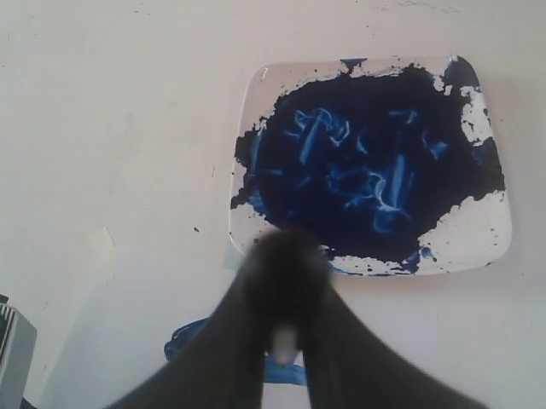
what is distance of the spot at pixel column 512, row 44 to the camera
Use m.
It's roughly 0.47 m from the lens.
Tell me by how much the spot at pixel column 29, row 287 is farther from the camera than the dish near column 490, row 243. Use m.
Roughly 0.05 m.
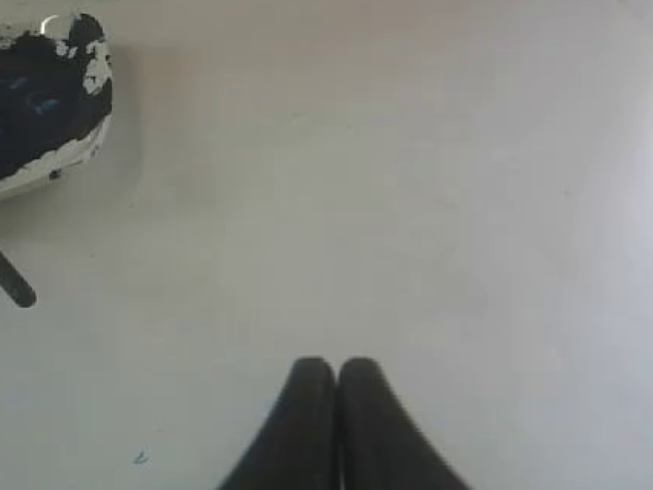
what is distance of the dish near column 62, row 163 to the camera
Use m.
It's roughly 0.42 m from the lens.
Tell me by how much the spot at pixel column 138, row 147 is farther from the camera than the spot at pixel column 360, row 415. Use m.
Roughly 0.37 m.
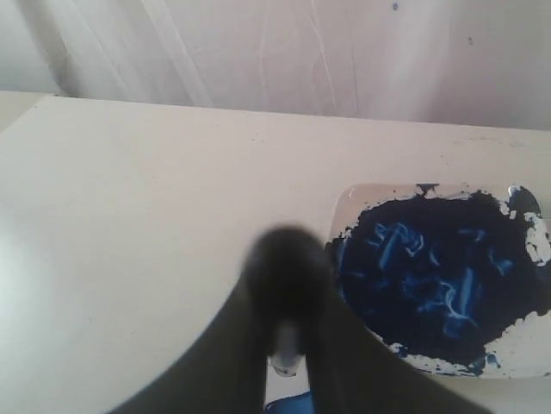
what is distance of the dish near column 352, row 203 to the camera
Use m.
It's roughly 0.58 m from the lens.
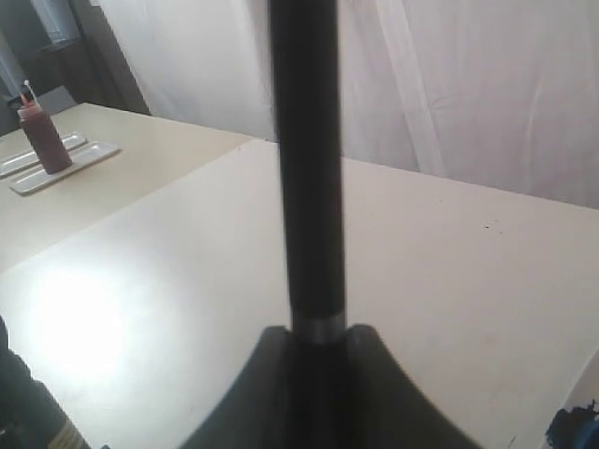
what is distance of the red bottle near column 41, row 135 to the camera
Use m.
It's roughly 1.54 m from the lens.
